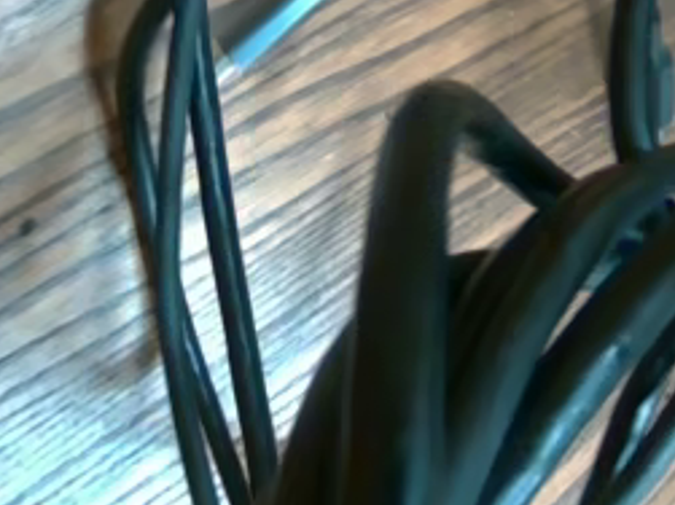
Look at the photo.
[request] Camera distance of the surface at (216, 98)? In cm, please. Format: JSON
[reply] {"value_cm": 16.0}
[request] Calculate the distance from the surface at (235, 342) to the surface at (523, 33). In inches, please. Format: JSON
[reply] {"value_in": 3.7}
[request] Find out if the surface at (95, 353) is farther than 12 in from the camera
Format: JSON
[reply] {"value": false}
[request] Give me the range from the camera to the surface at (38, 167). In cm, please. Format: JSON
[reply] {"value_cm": 15.1}
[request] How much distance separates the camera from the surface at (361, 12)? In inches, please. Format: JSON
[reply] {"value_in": 6.8}
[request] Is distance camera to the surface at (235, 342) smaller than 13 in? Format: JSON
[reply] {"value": true}
